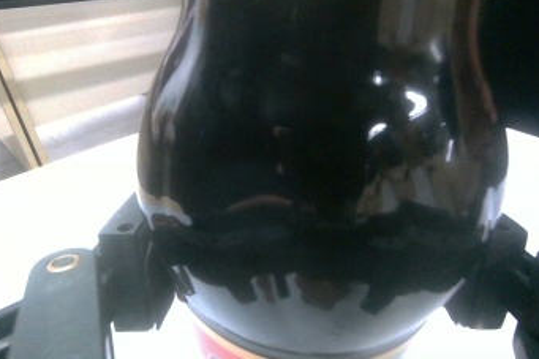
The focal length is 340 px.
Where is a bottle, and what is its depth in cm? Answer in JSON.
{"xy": [324, 138], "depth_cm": 5.3}
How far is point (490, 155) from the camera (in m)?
0.061
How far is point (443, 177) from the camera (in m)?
0.057
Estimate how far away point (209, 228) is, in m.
0.063
